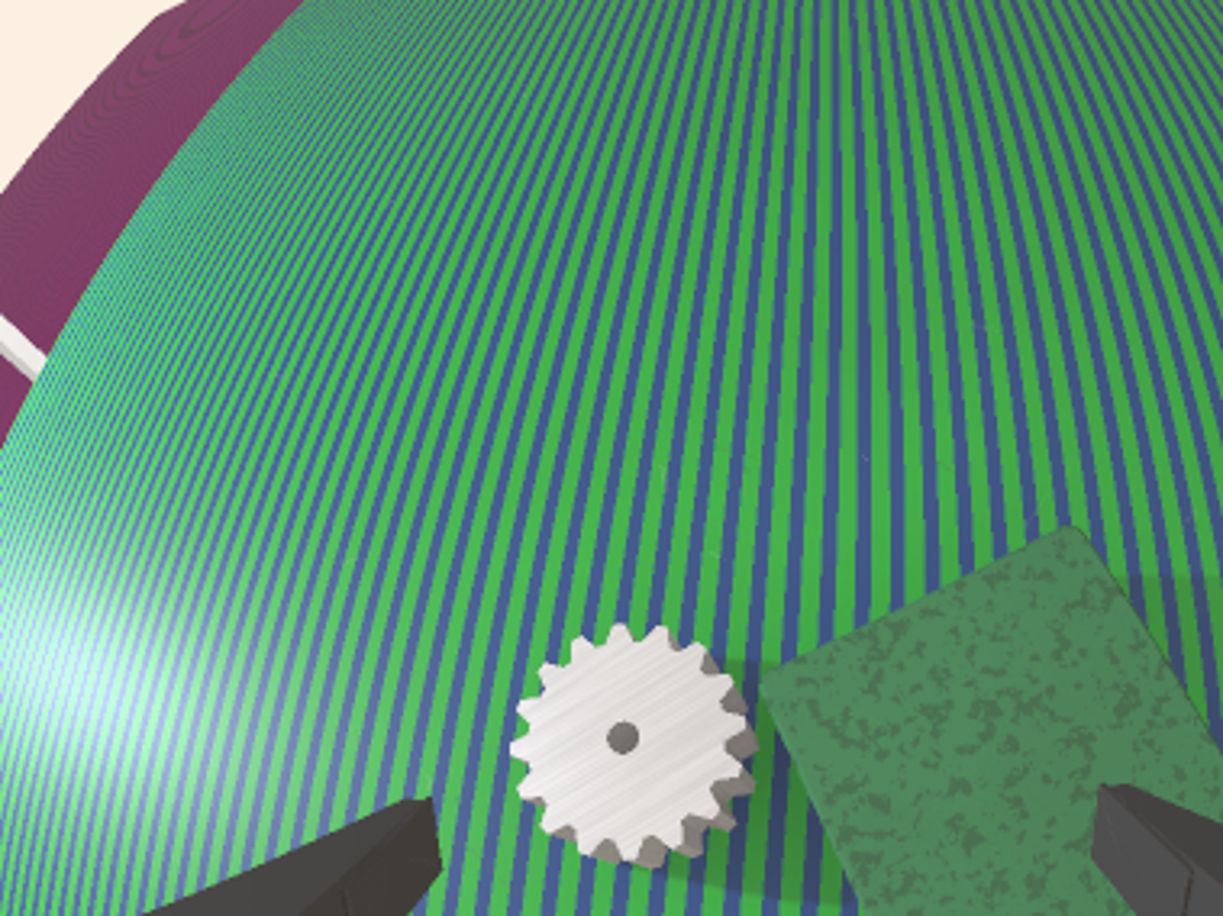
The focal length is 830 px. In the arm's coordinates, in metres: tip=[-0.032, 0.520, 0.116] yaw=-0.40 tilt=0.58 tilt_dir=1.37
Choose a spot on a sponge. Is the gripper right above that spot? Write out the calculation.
Sponge: pixel (995, 833)
Where the gripper would land: (807, 876)
Offset right in the image: about 0.037 m
Offset up in the image: about 0.003 m
Image right, in the arm's axes = (cos(yaw), sin(yaw)) = (cos(-0.40), sin(-0.40)) = (0.921, -0.389)
Image up, in the arm's axes = (-sin(yaw), cos(yaw)) = (0.389, 0.921)
Move = offset right * image right + offset up * image up = 0.037 * (0.921, -0.389) + 0.003 * (0.389, 0.921) = (0.035, -0.012) m
New position = tip + move = (-0.032, 0.520) + (0.035, -0.012) = (0.003, 0.508) m
Length of the move = sqrt(0.035^2 + (-0.012)^2) = 0.037 m
Lined up (within 0.02 m)? 0.037 >= 0.02, so no
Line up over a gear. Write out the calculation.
Gear: pixel (659, 769)
Where the gripper would land: (807, 876)
Offset right in the image: about -0.027 m
Offset up in the image: about 0.021 m
Image right, in the arm's axes = (cos(yaw), sin(yaw)) = (cos(-0.40), sin(-0.40)) = (0.921, -0.389)
Image up, in the arm's axes = (-sin(yaw), cos(yaw)) = (0.389, 0.921)
Move = offset right * image right + offset up * image up = -0.027 * (0.921, -0.389) + 0.021 * (0.389, 0.921) = (-0.017, 0.030) m
New position = tip + move = (-0.032, 0.520) + (-0.017, 0.030) = (-0.049, 0.550) m
Length of the move = sqrt((-0.017)^2 + 0.030^2) = 0.034 m
Already lined up (within 0.02 m)? 0.034 >= 0.02, so no
